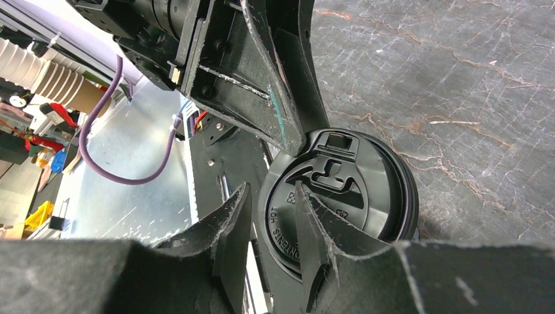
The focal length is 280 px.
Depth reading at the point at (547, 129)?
About 7.4 inches

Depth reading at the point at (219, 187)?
About 13.9 inches

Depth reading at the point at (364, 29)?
About 13.0 inches

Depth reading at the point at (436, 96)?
About 9.6 inches

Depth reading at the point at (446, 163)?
About 8.5 inches

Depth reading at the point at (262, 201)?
About 6.4 inches

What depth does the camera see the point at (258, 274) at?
About 10.7 inches

